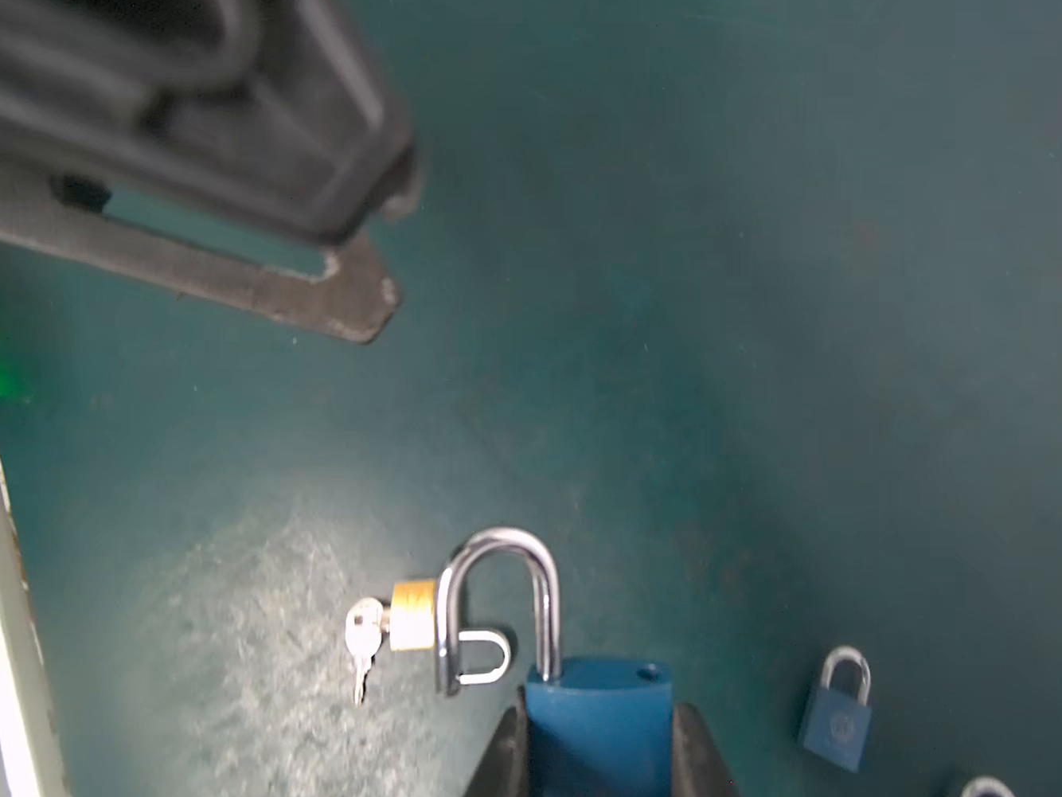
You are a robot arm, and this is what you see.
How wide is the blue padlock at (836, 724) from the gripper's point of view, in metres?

0.026 m.

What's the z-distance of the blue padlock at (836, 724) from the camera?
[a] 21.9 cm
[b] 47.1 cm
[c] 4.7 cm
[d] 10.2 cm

[a] 21.9 cm

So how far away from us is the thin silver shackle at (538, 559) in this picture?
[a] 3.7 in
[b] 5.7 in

[a] 3.7 in

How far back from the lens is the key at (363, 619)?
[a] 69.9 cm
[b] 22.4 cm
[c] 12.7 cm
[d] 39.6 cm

[b] 22.4 cm

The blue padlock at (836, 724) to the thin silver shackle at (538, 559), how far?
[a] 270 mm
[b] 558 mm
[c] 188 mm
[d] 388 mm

[c] 188 mm

